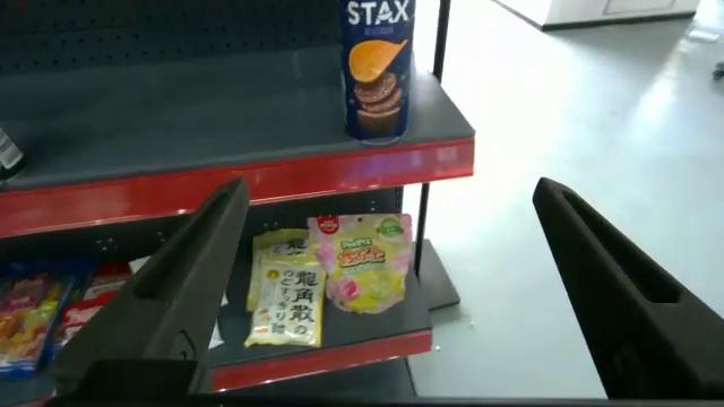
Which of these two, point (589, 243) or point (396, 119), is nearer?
point (589, 243)

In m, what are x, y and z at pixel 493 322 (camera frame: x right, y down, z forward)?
(0.445, 0.405, 1.290)

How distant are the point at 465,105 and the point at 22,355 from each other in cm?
221.8

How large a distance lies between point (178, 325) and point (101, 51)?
641 mm

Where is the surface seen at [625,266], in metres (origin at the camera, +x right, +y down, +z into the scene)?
(0.063, 0.015, 0.091)

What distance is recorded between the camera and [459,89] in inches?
95.80

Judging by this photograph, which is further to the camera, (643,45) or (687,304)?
(643,45)

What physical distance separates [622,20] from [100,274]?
4.42 m

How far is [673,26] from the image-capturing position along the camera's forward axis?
336.9cm

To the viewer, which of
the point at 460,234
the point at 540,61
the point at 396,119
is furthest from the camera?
the point at 540,61

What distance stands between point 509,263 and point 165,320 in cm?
154.1

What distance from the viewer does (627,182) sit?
1.85 meters

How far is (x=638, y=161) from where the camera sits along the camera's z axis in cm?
198.6

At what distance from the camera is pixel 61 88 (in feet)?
1.68

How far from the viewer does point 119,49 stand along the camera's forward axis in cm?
55.4

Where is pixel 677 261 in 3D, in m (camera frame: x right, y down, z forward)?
(1.252, 0.227, 1.512)

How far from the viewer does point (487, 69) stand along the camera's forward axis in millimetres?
2664

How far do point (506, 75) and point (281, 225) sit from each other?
7.583ft

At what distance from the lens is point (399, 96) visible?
13.93 inches

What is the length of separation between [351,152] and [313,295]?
16.76 inches

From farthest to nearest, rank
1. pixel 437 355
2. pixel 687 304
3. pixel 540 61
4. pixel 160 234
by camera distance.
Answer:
pixel 540 61, pixel 437 355, pixel 160 234, pixel 687 304

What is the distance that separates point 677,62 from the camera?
2.85 meters
